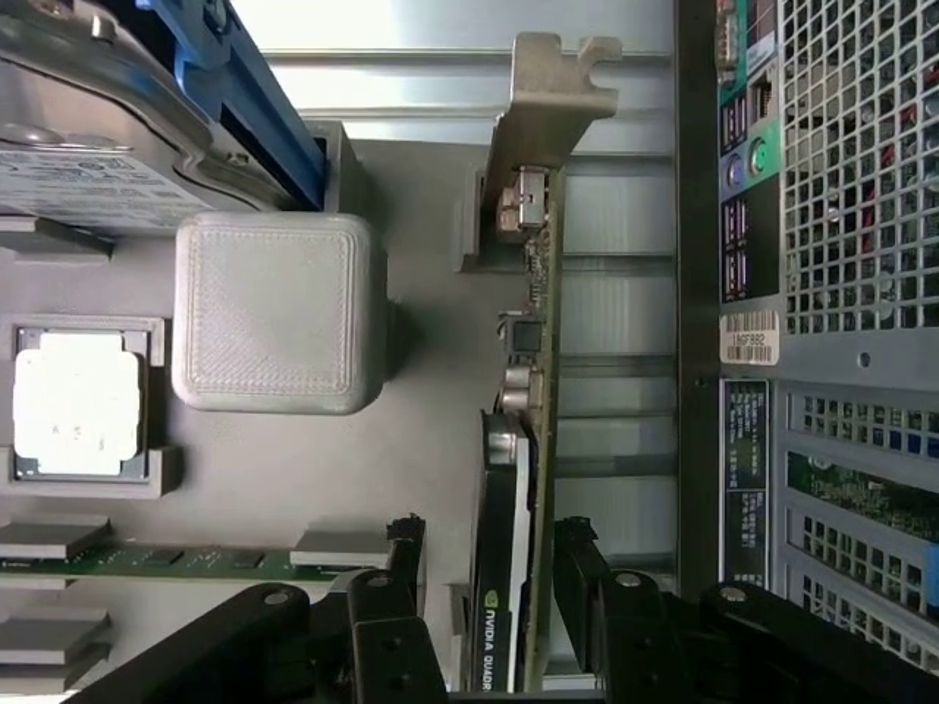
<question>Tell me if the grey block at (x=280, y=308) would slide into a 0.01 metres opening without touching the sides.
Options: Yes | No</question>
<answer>No</answer>
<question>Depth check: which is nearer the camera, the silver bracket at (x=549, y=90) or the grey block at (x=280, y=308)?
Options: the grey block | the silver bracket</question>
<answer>the grey block</answer>
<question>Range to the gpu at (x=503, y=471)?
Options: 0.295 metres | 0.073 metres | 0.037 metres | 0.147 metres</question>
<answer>0.147 metres</answer>
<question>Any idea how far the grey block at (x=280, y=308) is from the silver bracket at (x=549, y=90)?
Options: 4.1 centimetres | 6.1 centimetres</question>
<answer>6.1 centimetres</answer>
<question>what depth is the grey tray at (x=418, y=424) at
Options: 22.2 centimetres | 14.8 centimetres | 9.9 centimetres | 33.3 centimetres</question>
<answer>22.2 centimetres</answer>
